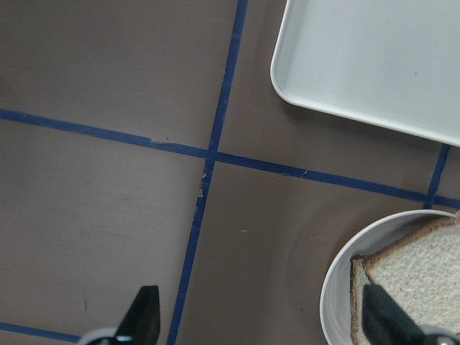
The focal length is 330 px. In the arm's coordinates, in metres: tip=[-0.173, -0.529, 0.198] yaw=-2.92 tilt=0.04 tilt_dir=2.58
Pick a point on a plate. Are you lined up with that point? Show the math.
Plate: at (392, 228)
Spot straight below the gripper: (239, 201)
Offset right in the image ≈ 0.161 m
Offset up in the image ≈ -0.030 m
Image right, in the arm's axes = (cos(yaw), sin(yaw)) = (cos(-2.92), sin(-2.92)) = (-0.976, -0.220)
Image up, in the arm's axes = (-sin(yaw), cos(yaw)) = (0.220, -0.976)
Move = offset right × image right + offset up × image up = 0.161 × (-0.976, -0.220) + (-0.030) × (0.220, -0.976) = (-0.164, -0.006) m
New position = tip + move = (-0.173, -0.529) + (-0.164, -0.006) = (-0.337, -0.535) m
Length of the move = √((-0.164)² + (-0.006)²) = 0.164 m
Lined up (within 0.02 m)? 0.164 ≥ 0.02, so no
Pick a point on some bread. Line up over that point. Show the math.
Bread: at (417, 269)
Spot straight below the gripper: (239, 201)
Offset right in the image ≈ 0.180 m
Offset up in the image ≈ -0.067 m
Image right, in the arm's axes = (cos(yaw), sin(yaw)) = (cos(-2.92), sin(-2.92)) = (-0.976, -0.220)
Image up, in the arm's axes = (-sin(yaw), cos(yaw)) = (0.220, -0.976)
Move = offset right × image right + offset up × image up = 0.180 × (-0.976, -0.220) + (-0.067) × (0.220, -0.976) = (-0.190, 0.026) m
New position = tip + move = (-0.173, -0.529) + (-0.190, 0.026) = (-0.363, -0.503) m
Length of the move = √((-0.190)² + 0.026²) = 0.192 m
Lined up before moving (within 0.02 m)? 0.192 ≥ 0.02, so no
